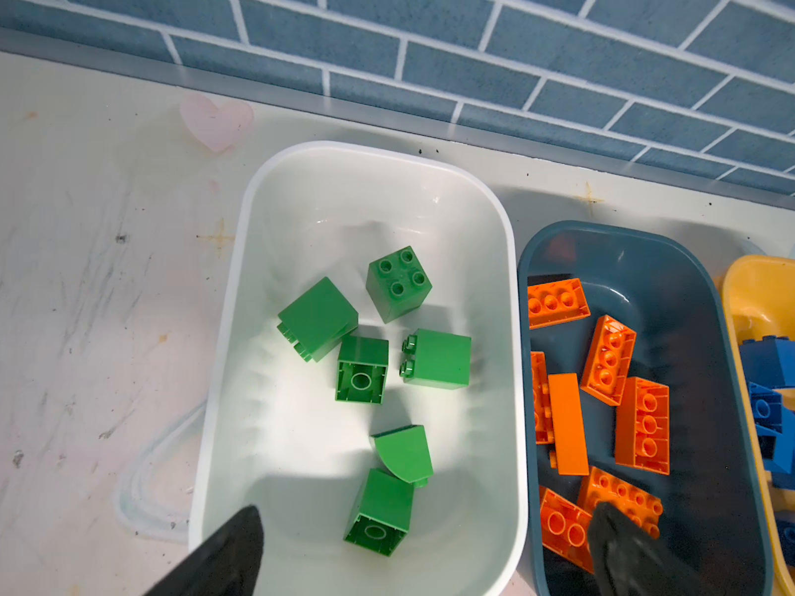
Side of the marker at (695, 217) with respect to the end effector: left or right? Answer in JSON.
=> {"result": null}
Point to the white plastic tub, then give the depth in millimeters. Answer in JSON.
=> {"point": [321, 216], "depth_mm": 251}
